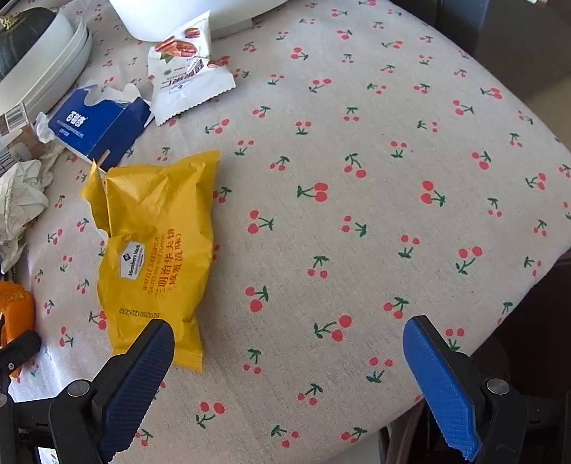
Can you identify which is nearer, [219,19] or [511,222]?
[511,222]

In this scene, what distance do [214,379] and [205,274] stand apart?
54 millimetres

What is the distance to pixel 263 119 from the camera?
0.196m

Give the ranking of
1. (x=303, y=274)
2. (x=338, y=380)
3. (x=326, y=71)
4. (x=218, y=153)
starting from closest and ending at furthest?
(x=338, y=380) < (x=303, y=274) < (x=218, y=153) < (x=326, y=71)

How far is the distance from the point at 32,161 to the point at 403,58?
1.048 feet

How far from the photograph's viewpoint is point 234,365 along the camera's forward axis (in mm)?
142

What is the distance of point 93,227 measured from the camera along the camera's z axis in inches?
7.50

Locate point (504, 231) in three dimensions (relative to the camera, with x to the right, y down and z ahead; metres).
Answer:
(0.120, 0.000, 0.140)

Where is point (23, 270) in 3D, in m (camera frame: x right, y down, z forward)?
(-0.228, 0.035, 0.196)

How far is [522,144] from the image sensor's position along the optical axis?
0.513 ft

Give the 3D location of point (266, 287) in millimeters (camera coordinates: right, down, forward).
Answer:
(-10, 28, 154)

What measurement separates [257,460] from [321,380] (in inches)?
2.12

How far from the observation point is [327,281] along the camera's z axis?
150 millimetres

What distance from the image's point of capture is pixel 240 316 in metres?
0.151

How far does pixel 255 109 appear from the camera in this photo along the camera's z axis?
0.658 ft

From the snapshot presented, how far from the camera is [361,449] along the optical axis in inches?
5.66

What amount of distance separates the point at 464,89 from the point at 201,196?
19.4cm

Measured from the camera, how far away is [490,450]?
4.3 centimetres

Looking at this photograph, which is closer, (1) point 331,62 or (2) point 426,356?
(2) point 426,356

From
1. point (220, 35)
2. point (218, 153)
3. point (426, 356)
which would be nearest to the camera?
point (426, 356)

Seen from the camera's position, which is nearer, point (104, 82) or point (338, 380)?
point (338, 380)

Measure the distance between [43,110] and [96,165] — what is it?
0.168 m

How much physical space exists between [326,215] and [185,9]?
213 mm
